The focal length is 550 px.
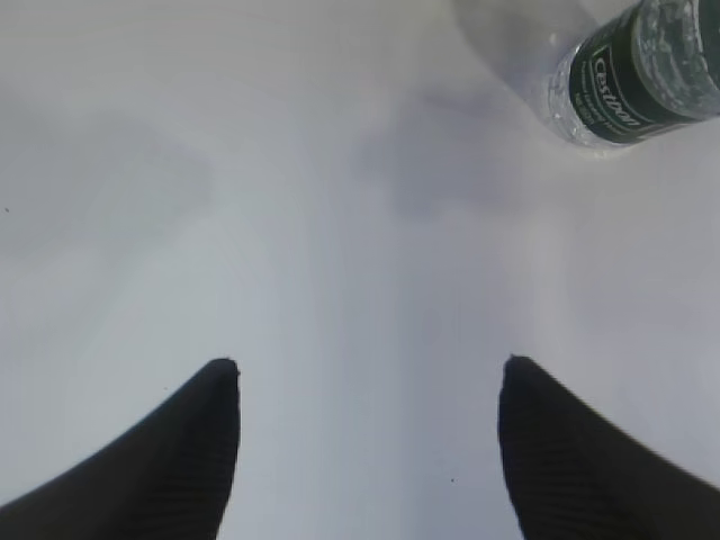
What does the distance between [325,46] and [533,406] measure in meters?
0.228

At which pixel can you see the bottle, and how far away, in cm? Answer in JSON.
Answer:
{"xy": [636, 68], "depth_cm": 21.7}

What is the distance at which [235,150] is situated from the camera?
0.275 metres

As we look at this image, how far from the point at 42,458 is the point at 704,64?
32.3cm

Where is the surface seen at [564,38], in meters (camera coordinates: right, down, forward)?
(0.107, -0.112, 0.294)

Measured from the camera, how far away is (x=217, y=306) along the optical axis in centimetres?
27.4

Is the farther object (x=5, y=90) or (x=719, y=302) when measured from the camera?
(x=719, y=302)

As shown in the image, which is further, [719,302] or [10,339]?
[719,302]

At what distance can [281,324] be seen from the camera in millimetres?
277

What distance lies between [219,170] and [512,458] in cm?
20.7

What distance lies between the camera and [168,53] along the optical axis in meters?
0.271

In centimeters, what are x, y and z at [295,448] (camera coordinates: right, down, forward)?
(-3.3, 9.8, 27.8)

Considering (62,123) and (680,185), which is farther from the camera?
(680,185)

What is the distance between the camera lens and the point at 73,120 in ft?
0.874

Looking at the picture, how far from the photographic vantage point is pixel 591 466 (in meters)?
0.079

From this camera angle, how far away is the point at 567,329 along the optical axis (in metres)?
0.294

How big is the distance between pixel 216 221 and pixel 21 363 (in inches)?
4.43

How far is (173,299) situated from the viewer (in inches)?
10.70
